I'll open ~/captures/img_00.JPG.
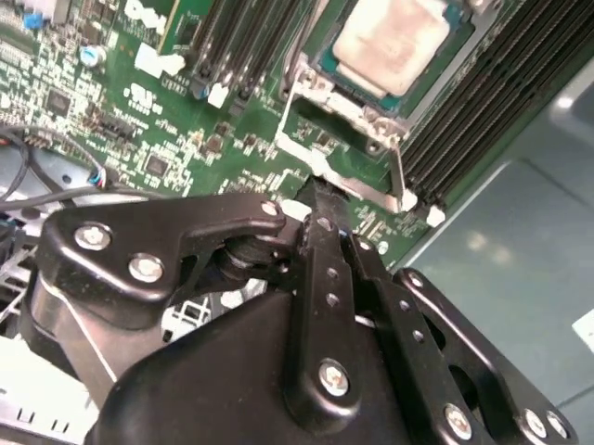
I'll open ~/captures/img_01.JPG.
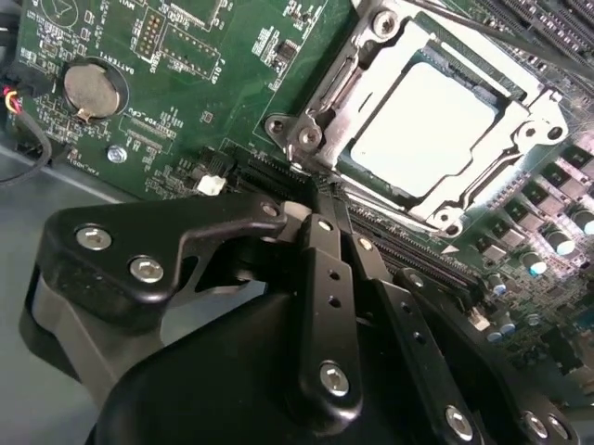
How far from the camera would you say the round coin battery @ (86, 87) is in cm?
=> 13.5 cm
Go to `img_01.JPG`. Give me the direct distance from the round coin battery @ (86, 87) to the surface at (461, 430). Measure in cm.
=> 15.4 cm
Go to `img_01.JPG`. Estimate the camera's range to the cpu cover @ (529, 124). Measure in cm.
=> 13.5 cm
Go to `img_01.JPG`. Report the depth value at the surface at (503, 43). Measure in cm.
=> 12.5 cm
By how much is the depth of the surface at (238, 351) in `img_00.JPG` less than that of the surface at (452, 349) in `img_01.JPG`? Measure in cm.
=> 3.3 cm
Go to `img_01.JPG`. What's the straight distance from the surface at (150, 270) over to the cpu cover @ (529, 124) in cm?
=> 13.9 cm
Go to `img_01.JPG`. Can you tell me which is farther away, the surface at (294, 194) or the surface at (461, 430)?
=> the surface at (294, 194)
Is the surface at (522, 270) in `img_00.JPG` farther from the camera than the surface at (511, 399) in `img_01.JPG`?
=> yes
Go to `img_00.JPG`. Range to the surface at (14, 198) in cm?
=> 21.9 cm
